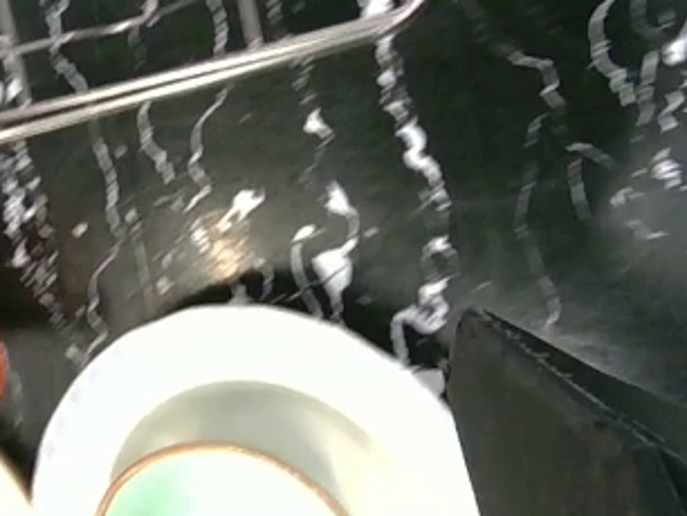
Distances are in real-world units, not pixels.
the spot at pixel column 580, row 146 distance from the spot at pixel column 580, row 225 ... 3.1 centimeters
real distance the spot at pixel column 313, row 191 to the spot at pixel column 288, row 279 ... 4.0 centimeters
the spot at pixel column 443, row 57–the spot at pixel column 360, row 485 distance ... 17.5 centimeters
